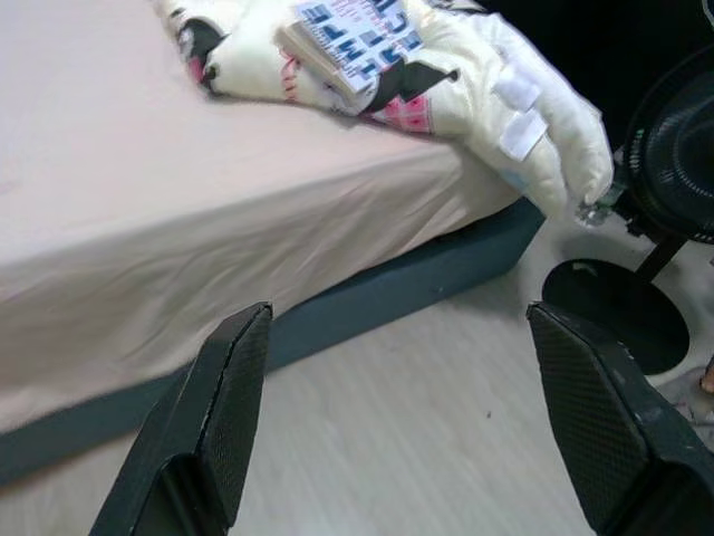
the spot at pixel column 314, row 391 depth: 85.1 cm
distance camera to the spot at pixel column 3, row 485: 70.6 cm
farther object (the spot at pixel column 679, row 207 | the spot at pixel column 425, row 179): the spot at pixel column 679, row 207
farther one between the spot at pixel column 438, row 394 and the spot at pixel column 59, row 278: the spot at pixel column 438, row 394
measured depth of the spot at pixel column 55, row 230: 49.2 cm
